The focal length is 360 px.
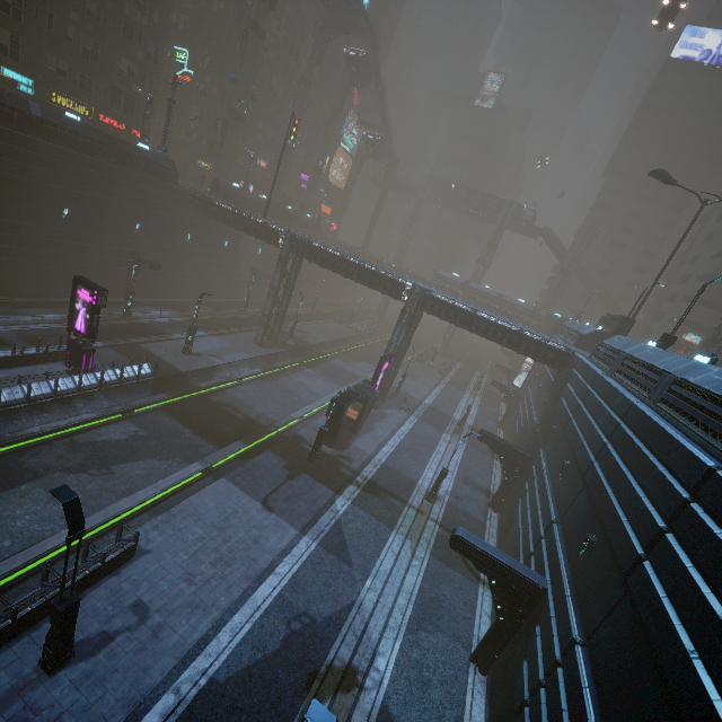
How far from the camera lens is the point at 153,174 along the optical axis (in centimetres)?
3409

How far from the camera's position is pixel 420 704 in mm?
12609

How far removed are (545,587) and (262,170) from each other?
65553 millimetres

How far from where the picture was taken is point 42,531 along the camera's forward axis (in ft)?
47.0

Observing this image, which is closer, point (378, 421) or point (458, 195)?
point (378, 421)

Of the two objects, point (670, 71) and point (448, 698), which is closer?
point (448, 698)

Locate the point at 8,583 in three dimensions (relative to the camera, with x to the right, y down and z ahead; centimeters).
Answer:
(-1192, 754, 1221)

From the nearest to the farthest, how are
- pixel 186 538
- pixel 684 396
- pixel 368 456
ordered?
1. pixel 684 396
2. pixel 186 538
3. pixel 368 456

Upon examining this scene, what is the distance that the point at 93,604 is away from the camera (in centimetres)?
1180

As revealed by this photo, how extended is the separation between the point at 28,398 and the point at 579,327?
131 ft

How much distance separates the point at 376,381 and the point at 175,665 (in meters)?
20.6

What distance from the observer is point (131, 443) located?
800 inches

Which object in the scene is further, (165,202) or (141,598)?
(165,202)

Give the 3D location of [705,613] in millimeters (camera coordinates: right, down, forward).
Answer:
(6407, 4687, 6711)

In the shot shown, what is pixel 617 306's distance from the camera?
64688 mm

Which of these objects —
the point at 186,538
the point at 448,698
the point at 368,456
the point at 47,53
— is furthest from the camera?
the point at 47,53

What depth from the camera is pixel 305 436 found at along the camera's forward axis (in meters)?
25.5

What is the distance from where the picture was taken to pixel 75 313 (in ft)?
69.8

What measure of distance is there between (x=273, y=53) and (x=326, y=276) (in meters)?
34.5

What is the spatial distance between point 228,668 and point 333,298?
7159 cm

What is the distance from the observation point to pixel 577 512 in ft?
46.7

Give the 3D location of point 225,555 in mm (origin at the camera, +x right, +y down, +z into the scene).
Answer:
(-5660, 8103, 15031)

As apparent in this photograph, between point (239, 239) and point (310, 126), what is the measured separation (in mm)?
31325
